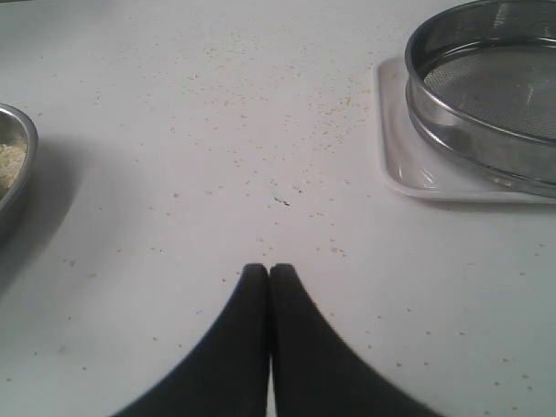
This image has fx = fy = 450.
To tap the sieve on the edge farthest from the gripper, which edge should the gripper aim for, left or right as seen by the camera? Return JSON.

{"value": "right"}

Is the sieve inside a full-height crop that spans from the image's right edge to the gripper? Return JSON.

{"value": "yes"}

